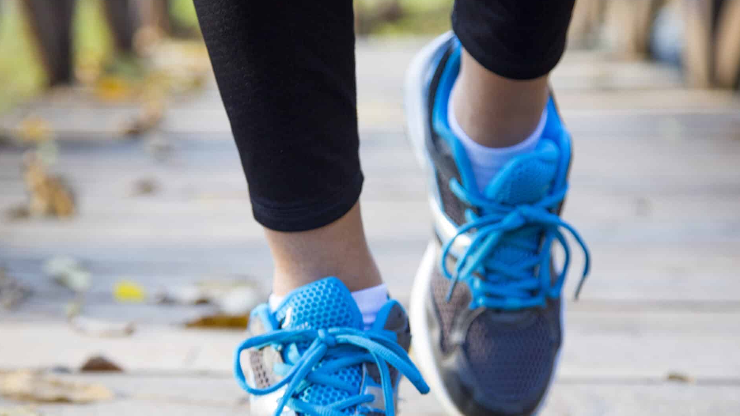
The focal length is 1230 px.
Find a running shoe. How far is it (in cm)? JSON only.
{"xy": [488, 260], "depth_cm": 77.3}
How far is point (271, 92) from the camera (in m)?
0.622
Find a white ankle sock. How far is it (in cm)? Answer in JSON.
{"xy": [360, 296], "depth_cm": 69.4}
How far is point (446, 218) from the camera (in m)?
0.800
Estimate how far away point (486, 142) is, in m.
0.766
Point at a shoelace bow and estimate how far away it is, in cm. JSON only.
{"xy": [325, 372], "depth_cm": 67.1}
